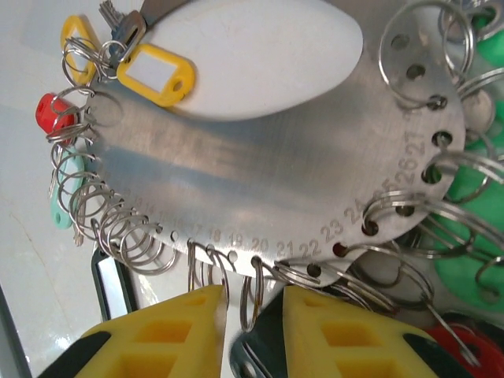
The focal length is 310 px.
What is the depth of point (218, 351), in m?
0.076
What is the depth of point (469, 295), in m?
0.072
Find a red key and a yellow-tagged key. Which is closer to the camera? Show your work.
Red key: at (46, 117), depth ≈ 19.0 cm
Yellow-tagged key: at (161, 76), depth ≈ 13.6 cm
Depths: 13.6 < 19.0
Closer to the camera: yellow-tagged key
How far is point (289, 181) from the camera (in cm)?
9.8
